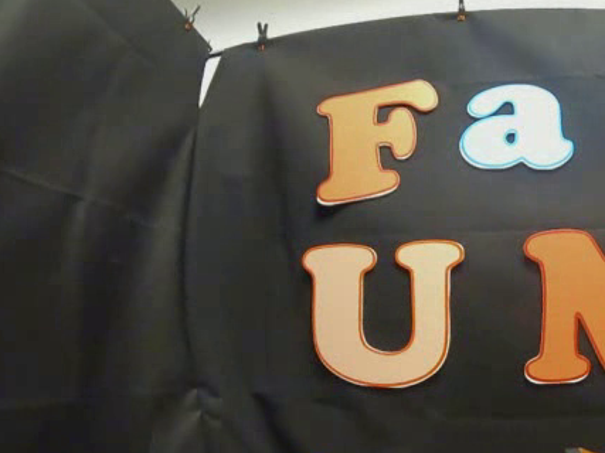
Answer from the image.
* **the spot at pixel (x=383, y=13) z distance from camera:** 136.1 centimeters
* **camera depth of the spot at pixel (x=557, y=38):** 97.3 centimeters
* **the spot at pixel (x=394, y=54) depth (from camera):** 115.1 centimeters
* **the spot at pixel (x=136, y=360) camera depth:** 81.9 centimeters
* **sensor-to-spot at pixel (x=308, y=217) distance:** 103.8 centimeters
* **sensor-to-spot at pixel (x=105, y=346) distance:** 75.5 centimeters
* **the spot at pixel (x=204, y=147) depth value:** 118.8 centimeters
